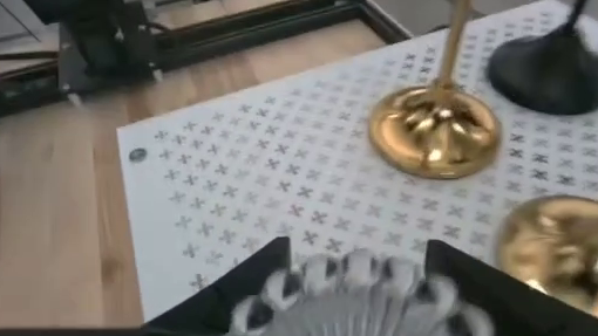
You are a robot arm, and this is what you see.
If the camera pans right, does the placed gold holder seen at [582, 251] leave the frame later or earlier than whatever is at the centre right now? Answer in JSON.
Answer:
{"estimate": "later"}
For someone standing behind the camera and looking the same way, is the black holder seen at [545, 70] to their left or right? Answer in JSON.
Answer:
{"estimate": "right"}
